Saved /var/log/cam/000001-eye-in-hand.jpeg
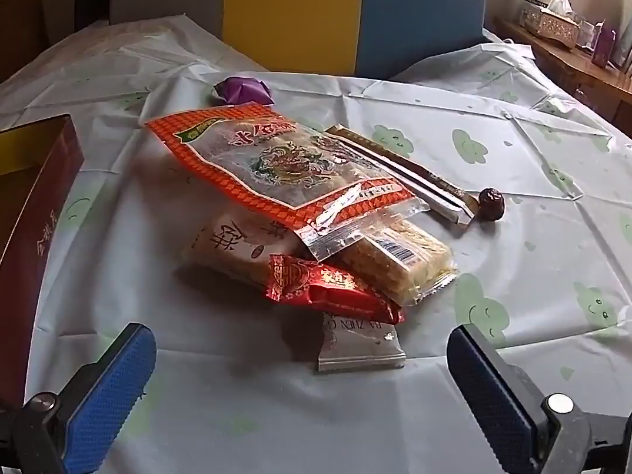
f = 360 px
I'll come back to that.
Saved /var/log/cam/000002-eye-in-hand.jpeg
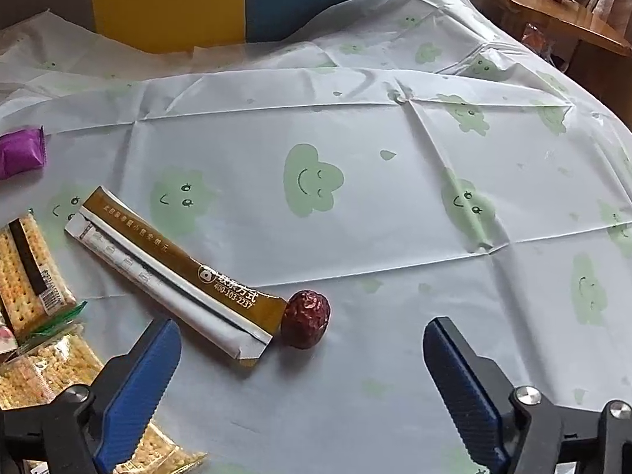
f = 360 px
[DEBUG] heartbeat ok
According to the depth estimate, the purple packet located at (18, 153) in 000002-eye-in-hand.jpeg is 244mm from the camera.
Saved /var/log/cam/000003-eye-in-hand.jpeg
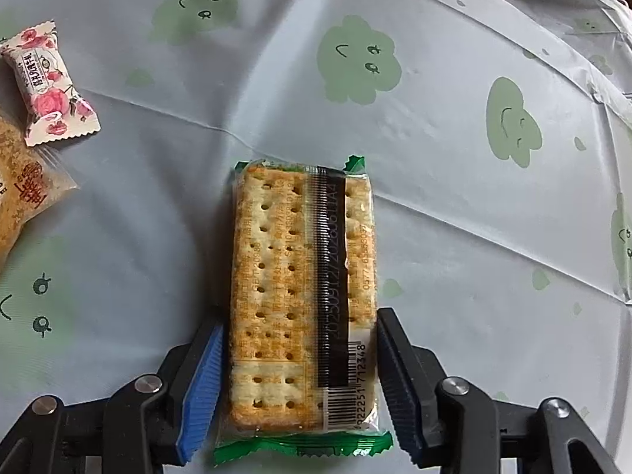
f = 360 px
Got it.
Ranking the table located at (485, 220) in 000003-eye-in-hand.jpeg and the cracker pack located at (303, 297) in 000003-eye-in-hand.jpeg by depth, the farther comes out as the table.
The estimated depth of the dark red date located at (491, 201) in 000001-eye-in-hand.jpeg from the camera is 293mm.
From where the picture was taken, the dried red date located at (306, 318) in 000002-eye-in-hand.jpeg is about 187mm away.
